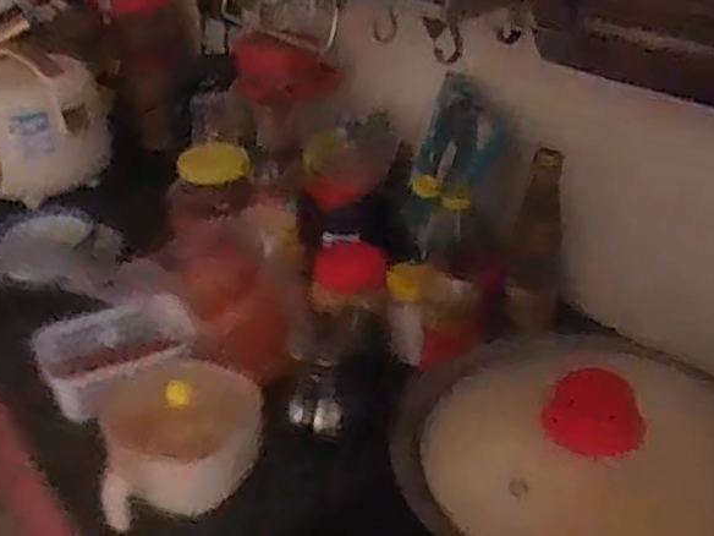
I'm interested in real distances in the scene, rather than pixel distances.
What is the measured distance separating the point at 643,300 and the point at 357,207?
38.8cm

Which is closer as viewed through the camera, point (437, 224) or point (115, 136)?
point (437, 224)

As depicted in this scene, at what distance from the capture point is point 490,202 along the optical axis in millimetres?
944

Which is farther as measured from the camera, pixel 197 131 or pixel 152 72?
pixel 152 72

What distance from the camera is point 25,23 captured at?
153.5cm

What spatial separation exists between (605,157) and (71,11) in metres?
1.049

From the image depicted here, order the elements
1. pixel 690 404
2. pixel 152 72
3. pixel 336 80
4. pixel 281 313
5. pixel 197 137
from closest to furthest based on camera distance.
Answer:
pixel 690 404 → pixel 281 313 → pixel 197 137 → pixel 336 80 → pixel 152 72

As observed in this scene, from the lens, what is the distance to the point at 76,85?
1.330 metres

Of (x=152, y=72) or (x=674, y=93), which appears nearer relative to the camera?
(x=674, y=93)

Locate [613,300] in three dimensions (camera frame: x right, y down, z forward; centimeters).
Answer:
(33.7, 4.3, 107.6)

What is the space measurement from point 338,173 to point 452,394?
0.461 meters

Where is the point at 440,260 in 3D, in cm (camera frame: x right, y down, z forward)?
(9.9, -0.9, 96.7)

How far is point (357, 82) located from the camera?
3.962 feet

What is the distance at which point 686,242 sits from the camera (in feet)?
3.292

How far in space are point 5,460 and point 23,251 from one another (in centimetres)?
81.4

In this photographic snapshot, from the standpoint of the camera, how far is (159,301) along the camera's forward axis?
3.157 feet

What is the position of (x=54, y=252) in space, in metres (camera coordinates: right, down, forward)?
(-0.426, -0.021, 1.135)

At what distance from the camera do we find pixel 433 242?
3.198 feet

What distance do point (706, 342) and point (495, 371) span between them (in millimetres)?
478

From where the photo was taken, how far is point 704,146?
954mm

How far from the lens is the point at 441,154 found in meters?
0.987

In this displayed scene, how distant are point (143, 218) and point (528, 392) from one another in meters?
1.070

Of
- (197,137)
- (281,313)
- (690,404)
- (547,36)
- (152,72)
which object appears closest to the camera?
(690,404)
